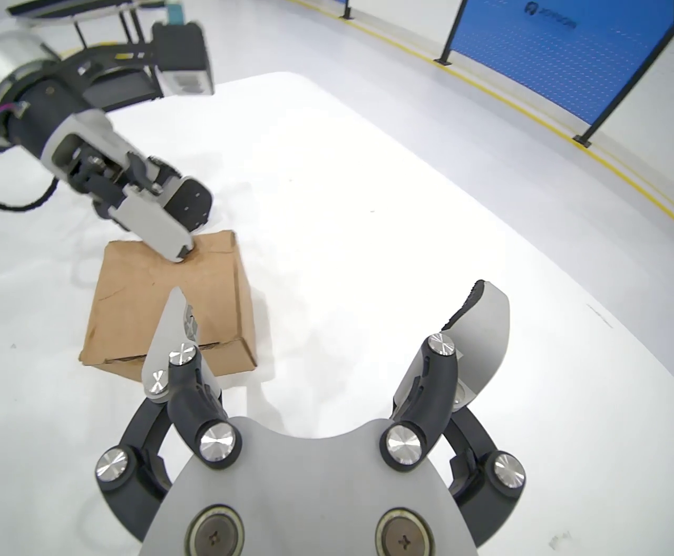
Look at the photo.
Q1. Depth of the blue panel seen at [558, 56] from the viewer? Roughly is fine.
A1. roughly 68 in

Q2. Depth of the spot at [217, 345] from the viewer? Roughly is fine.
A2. roughly 6 in

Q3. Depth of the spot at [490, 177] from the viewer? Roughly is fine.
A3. roughly 60 in

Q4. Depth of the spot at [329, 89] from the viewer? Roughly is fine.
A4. roughly 70 in

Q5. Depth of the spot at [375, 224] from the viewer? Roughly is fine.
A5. roughly 12 in

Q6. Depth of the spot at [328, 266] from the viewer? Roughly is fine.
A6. roughly 10 in

